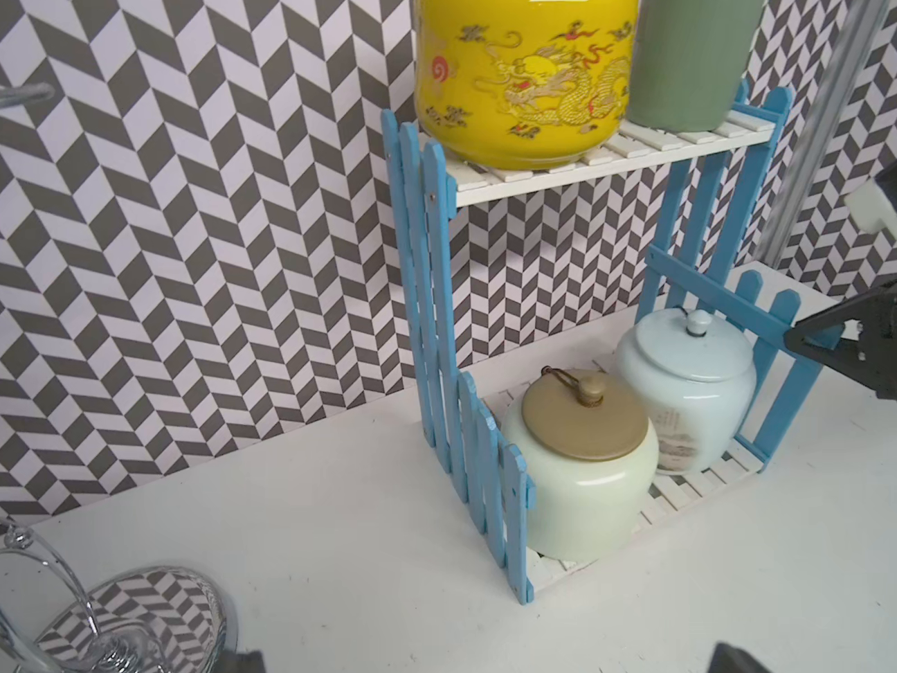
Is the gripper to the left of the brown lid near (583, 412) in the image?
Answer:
Yes.
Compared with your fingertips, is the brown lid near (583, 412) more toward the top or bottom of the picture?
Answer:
Top.
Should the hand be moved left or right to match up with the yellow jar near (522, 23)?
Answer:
Right.
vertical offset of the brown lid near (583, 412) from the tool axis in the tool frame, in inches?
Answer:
Down: 3.3 in.
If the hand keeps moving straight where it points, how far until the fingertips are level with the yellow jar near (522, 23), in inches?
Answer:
8.6 in.
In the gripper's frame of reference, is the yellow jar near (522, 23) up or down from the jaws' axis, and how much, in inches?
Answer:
Up: 5.5 in.
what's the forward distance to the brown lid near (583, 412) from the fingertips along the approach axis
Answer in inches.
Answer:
10.1 in.
